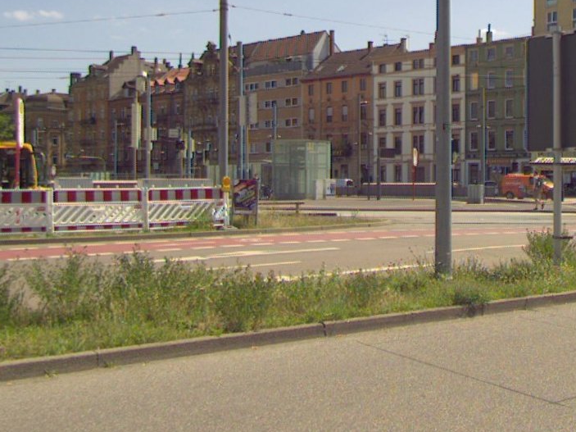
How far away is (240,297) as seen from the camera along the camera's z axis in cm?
710

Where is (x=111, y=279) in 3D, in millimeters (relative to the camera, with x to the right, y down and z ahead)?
(-1727, 589, 8268)

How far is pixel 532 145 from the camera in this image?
441 inches

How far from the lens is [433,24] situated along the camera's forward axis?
955cm

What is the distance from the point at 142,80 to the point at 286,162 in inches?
1328

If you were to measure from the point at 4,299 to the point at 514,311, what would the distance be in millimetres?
4882

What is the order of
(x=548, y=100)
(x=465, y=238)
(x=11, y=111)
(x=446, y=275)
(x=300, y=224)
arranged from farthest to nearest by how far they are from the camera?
(x=11, y=111) → (x=300, y=224) → (x=465, y=238) → (x=548, y=100) → (x=446, y=275)

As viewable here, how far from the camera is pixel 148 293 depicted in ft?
26.2

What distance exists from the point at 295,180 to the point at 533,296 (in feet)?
166

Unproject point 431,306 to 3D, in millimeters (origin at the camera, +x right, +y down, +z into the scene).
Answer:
(1408, 848, 7847)

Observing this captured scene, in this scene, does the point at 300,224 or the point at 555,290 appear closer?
the point at 555,290

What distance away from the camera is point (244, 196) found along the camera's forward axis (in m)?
21.1

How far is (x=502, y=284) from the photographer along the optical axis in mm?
8715

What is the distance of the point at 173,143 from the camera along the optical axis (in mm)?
34031

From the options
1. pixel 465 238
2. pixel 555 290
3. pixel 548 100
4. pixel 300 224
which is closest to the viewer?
pixel 555 290

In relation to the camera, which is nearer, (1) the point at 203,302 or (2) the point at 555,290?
(1) the point at 203,302

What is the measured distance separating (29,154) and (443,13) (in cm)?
3188

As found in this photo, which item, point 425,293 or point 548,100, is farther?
point 548,100

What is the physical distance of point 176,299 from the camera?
27.6ft

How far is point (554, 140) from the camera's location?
10860mm

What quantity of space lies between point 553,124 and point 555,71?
720mm

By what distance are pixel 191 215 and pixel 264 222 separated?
5.94 feet

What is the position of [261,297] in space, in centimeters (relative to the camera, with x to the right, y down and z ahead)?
(-21, 67, 703)
